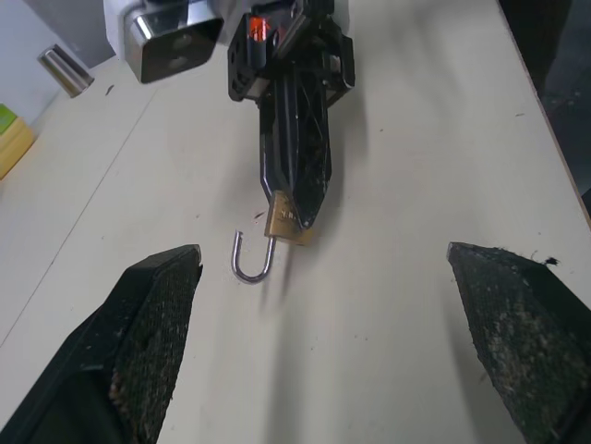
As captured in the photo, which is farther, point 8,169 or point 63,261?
point 8,169

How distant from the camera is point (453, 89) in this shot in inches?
8.05

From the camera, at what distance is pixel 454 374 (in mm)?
124

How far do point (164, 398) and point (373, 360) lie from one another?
8.8cm

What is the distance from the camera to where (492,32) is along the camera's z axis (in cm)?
21.8

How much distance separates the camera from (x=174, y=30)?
15.0 centimetres

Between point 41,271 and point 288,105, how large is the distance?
283mm

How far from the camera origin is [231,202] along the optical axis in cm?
23.9

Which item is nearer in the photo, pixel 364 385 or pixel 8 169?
pixel 364 385

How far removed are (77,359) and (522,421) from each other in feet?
0.269

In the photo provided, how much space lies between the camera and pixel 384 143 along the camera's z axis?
0.204 metres

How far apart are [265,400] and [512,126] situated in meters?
0.169

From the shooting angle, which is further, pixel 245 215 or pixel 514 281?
pixel 245 215

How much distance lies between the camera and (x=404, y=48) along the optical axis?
0.808 ft

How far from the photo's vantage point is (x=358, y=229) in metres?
0.179

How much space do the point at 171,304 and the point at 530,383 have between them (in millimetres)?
74

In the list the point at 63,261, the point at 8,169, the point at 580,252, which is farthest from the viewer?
the point at 8,169

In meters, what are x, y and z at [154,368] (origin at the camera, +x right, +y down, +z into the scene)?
(-0.028, 0.028, 0.071)

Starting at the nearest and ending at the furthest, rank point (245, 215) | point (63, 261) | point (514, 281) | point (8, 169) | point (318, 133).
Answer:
1. point (514, 281)
2. point (318, 133)
3. point (245, 215)
4. point (63, 261)
5. point (8, 169)

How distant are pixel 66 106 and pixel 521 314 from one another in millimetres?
747

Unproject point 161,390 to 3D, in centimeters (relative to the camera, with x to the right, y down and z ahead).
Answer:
(-2.7, 3.4, 7.3)

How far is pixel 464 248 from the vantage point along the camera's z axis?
95mm

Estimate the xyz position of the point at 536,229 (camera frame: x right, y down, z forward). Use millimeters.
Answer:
(93, 2, 139)
